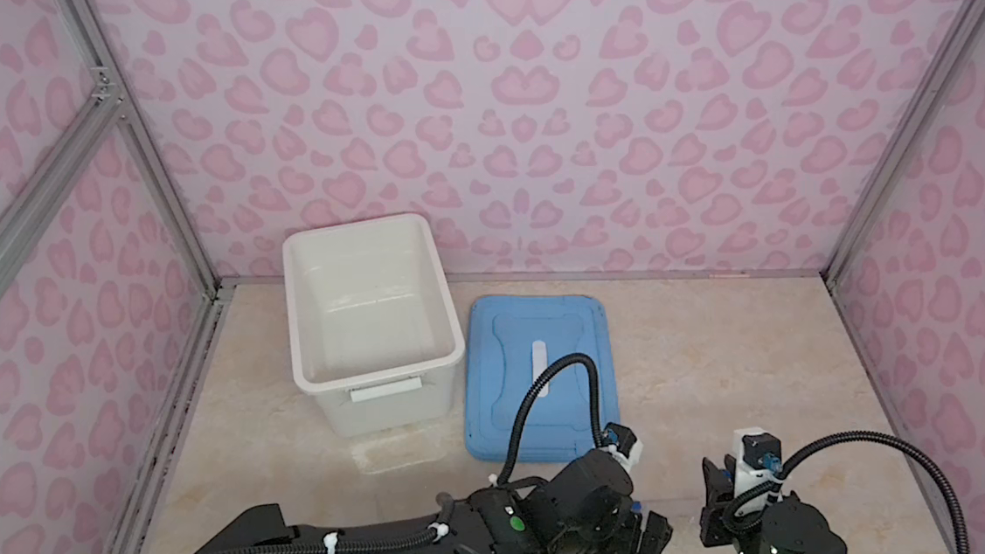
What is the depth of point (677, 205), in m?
1.150
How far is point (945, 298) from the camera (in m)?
0.989
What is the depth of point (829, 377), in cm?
108.6
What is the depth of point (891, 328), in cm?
111.8
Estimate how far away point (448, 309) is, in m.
0.956
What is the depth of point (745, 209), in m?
1.159
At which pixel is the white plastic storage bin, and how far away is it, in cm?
(373, 329), 115.4 cm
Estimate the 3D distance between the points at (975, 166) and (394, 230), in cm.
86.4
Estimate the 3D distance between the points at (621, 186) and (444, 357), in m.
0.462
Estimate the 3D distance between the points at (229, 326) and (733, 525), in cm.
91.1
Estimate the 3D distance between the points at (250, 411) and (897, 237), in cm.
110.8
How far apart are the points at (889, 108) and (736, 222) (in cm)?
28.2
